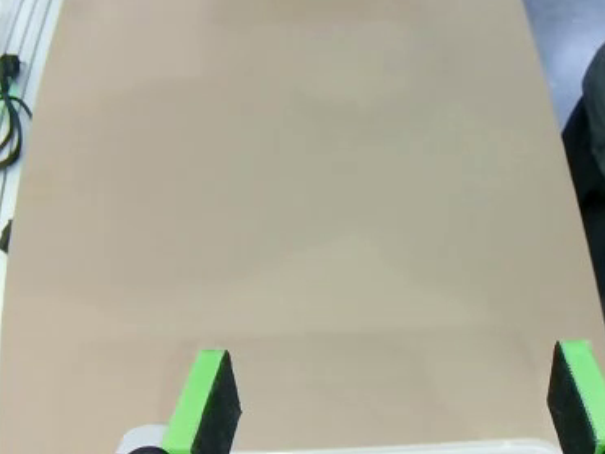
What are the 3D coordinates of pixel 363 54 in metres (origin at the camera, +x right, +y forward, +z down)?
(0.066, 0.650, -0.195)

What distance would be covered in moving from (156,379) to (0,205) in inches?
15.96

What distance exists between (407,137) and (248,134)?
167 millimetres

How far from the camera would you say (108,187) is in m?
0.602

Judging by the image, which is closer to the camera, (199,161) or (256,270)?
(256,270)

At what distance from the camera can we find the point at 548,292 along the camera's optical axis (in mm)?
531

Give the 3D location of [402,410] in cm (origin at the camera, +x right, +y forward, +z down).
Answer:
(8.5, 50.1, 16.3)

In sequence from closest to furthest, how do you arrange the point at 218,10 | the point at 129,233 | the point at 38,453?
the point at 38,453 → the point at 129,233 → the point at 218,10

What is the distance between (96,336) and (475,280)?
36.5cm

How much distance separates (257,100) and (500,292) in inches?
12.72

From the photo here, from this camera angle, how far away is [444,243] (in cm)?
55.8

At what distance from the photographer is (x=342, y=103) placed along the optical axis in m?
0.625

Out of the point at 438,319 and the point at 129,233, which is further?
the point at 129,233

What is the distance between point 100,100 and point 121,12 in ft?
0.442

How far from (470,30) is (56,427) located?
2.044ft

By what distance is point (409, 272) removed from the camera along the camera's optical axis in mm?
549

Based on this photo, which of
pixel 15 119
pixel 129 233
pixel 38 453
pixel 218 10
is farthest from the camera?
pixel 15 119

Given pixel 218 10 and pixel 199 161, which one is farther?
pixel 218 10

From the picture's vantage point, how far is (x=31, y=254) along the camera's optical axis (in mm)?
578

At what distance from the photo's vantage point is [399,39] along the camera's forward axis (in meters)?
0.655

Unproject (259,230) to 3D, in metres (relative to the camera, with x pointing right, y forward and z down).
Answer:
(-0.042, 0.575, 0.003)

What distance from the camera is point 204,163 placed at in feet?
1.989

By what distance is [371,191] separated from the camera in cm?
58.4
